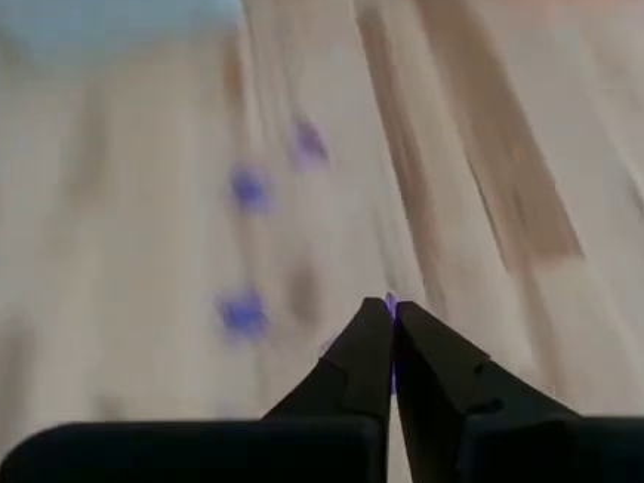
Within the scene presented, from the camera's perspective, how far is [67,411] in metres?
0.251

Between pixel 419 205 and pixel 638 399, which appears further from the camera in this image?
pixel 419 205

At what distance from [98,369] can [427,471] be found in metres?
0.229

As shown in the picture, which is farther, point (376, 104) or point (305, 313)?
point (376, 104)

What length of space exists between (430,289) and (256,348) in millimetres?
95

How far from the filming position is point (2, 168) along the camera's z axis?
33.2 centimetres

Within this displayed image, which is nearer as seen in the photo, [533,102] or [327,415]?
[327,415]

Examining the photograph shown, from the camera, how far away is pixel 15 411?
0.837ft

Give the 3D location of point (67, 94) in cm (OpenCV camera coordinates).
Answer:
(-18.3, -10.6, 35.5)

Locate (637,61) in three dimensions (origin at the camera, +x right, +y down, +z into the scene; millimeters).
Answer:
(203, -116, 292)

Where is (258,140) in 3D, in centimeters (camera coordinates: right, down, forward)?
(-4.0, -6.5, 30.9)

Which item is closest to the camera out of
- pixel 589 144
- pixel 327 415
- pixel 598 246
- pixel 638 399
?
pixel 327 415

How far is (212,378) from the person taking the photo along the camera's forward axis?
0.809 ft

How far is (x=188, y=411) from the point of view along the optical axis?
241mm

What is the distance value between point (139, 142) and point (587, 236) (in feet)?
0.919

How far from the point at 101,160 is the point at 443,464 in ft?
1.029

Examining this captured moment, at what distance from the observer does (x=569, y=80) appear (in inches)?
11.55

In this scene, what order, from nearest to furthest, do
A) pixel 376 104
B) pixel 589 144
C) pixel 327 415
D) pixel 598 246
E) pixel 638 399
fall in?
pixel 327 415 → pixel 638 399 → pixel 598 246 → pixel 589 144 → pixel 376 104

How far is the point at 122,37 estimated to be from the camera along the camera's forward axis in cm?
37.0

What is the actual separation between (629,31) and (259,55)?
9.94 inches

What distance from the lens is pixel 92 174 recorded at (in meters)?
0.317

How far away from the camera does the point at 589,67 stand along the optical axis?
0.296m

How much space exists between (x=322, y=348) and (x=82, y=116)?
0.786 feet
